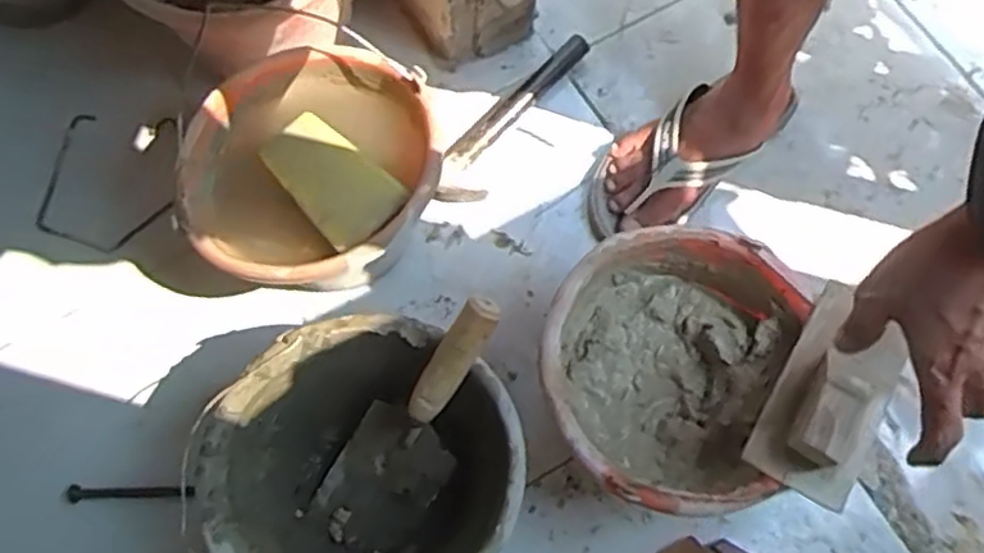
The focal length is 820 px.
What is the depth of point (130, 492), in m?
0.819
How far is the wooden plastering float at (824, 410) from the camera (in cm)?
64.3
